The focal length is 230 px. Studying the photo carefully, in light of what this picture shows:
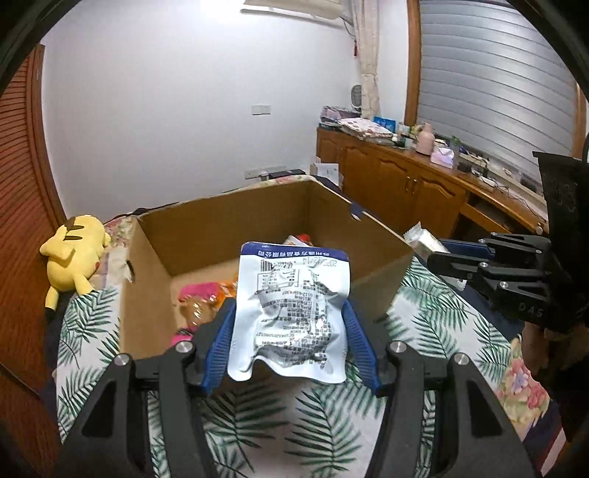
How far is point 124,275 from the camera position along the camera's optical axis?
0.690 m

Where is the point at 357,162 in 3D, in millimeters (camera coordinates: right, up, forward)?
(542, 686, 1759)

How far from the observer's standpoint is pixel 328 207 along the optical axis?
37.0 cm

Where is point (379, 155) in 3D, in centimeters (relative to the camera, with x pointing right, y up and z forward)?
(65.2, 66.7, 151.3)

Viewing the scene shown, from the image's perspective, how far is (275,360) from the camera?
0.098 m

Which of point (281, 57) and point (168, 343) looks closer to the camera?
point (168, 343)

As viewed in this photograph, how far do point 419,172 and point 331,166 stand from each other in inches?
36.59

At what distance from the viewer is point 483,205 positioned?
990mm

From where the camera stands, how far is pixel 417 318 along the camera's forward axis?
301mm

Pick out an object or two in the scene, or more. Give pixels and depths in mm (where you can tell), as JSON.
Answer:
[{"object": "blue top band", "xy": [294, 251]}, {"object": "open cardboard box", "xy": [228, 220], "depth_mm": 359}, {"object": "bar", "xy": [423, 239], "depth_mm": 167}, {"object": "wooden sideboard", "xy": [405, 176], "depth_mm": 1372}, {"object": "palm-leaf sheet", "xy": [324, 433], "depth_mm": 176}, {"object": "yellow plush toy", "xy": [75, 253]}]

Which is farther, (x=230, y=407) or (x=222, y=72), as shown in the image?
(x=222, y=72)

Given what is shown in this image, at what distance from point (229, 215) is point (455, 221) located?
1326 millimetres

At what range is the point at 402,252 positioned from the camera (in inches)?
9.93

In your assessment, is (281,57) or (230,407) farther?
(281,57)

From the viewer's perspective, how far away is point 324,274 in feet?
0.418

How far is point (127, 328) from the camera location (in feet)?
0.470

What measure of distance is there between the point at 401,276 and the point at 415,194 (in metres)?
1.342

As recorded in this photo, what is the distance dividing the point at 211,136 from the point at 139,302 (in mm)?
1854
